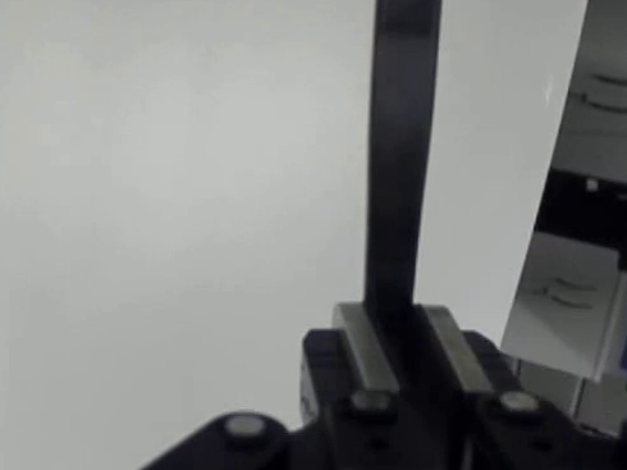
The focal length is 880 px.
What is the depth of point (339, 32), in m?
0.319
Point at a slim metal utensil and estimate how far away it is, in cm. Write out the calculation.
Position in the image: (410, 40)
Edges: (371, 74), (435, 78)
Apparent span = √((435 − 371)² + (78 − 74)²) = 64 px
Actual span ≈ 1.1 cm
Depth = focal length × actual span ÷ apparent span = 880 × 1.1 ÷ 64 = 15.1 cm
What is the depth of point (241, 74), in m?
0.261
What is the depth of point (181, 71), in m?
0.233
